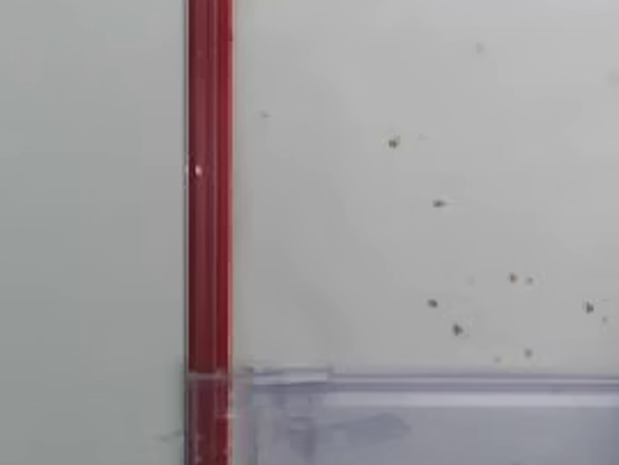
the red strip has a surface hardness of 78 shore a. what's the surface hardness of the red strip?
it's 78 shore a.
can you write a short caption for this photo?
an upright strip beside a pale surface dotted with small dark specks, with a translucent purplish panel below.
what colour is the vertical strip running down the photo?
dark red
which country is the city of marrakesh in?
morocco
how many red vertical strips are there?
just one
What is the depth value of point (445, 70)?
~266 mm
